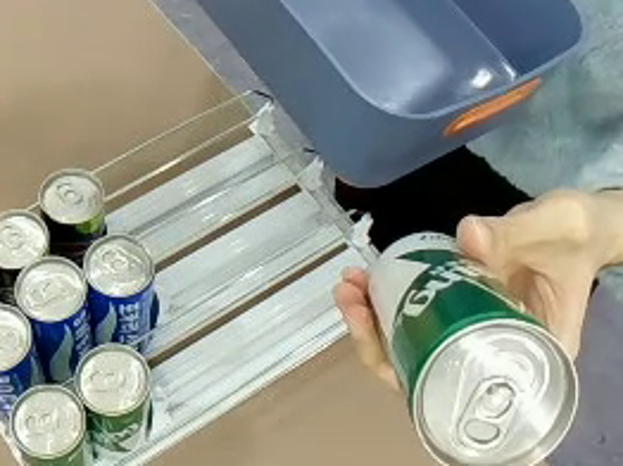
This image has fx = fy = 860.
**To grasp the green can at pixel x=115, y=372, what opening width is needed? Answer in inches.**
The green can at pixel x=115, y=372: about 1.8 inches.

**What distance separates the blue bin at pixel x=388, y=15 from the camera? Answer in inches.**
Roughly 24.3 inches from the viewpoint.

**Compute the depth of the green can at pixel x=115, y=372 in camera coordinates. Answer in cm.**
58.4 centimeters or so.

